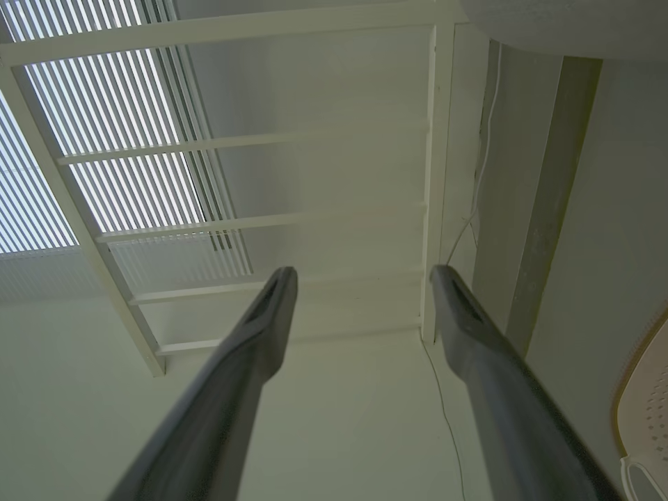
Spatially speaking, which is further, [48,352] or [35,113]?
[48,352]

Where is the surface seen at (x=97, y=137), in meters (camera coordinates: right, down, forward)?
(-0.529, -0.254, 0.774)

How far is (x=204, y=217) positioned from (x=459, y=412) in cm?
90.5

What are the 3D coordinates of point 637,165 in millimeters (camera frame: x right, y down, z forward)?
(456, -127, 474)

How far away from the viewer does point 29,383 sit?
1.083 m

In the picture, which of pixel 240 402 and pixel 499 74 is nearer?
pixel 240 402

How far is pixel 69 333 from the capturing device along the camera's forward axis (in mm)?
1135

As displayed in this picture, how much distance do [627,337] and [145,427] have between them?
1197 millimetres

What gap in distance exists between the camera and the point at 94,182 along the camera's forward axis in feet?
2.749

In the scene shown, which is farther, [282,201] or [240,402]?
[282,201]

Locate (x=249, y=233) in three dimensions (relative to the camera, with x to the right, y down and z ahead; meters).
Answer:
(-0.257, -0.052, 1.058)

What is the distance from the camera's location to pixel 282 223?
804 mm

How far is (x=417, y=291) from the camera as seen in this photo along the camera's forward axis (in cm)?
105.3

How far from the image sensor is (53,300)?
3.975 ft

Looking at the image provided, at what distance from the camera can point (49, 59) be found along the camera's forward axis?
0.636 m

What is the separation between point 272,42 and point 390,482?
1.188m

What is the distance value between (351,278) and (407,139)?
0.414 metres

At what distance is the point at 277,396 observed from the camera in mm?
996

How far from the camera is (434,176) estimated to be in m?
0.745

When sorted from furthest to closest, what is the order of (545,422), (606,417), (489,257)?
(489,257) > (606,417) > (545,422)

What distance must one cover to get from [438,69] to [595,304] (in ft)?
1.740

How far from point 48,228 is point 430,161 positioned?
1170 millimetres

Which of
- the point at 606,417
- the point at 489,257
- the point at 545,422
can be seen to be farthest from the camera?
the point at 489,257
